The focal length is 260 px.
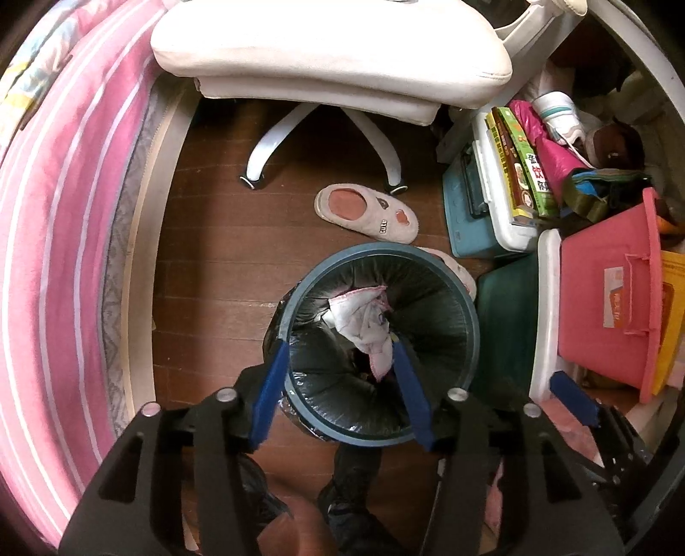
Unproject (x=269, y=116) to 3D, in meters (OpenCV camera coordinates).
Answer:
(-0.213, -0.482, 0.667)

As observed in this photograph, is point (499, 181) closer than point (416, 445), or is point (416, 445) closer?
point (499, 181)

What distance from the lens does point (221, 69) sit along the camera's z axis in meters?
0.210

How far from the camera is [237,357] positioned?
56.8cm

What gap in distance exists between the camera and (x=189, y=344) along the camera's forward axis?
55.6 centimetres

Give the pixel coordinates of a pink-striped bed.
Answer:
(56, 240)

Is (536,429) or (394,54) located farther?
(394,54)

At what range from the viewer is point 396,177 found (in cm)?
59.6

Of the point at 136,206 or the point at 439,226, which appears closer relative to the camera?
the point at 136,206

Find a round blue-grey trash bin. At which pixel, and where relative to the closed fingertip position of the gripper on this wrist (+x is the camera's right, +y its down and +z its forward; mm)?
(469,308), offset (172, 7, 190)

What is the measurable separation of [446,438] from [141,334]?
0.483 m

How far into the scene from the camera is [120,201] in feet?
0.966

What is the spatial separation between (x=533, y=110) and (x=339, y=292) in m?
0.527

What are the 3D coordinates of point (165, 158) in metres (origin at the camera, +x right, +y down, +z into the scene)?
(-0.345, -0.232, 0.394)

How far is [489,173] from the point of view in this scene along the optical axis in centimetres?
42.8

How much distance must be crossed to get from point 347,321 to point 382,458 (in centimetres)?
42.9

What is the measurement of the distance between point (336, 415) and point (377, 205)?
17.61 inches

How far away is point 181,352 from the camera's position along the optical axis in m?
0.550

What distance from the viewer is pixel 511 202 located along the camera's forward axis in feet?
1.303

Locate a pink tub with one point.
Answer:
(608, 295)

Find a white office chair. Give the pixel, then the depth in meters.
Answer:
(330,56), 0.195 meters
